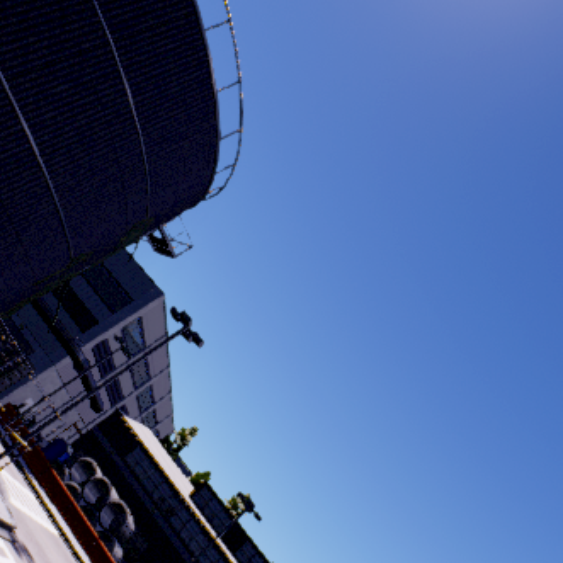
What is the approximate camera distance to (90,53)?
14757 mm

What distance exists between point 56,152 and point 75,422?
43.6 m

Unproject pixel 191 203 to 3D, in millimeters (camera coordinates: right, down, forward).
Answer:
(-3859, -3435, 22871)

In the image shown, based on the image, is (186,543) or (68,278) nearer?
(68,278)

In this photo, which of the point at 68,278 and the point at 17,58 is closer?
the point at 17,58

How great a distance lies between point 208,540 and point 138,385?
1833 centimetres

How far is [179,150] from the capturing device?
18600 millimetres

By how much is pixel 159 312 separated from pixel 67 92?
117 ft

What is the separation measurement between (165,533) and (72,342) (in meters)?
17.7

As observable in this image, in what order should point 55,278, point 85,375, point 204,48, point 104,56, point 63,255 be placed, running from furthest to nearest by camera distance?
point 85,375 > point 55,278 > point 63,255 > point 204,48 > point 104,56

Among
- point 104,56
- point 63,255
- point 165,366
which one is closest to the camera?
point 104,56

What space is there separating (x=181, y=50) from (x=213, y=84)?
65.9 inches

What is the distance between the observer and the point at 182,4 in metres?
15.9

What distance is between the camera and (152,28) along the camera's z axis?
1558 cm

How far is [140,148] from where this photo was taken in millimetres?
17325

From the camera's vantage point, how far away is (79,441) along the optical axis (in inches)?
1938

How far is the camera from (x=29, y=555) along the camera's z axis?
19884 mm

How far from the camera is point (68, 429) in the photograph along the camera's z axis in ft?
177

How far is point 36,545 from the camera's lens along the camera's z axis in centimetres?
2271

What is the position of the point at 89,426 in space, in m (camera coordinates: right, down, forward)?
(-19.41, 14.14, 56.41)

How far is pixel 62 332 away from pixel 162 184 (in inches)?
1076

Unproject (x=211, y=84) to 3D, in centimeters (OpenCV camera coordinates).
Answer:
(-238, -669, 1778)
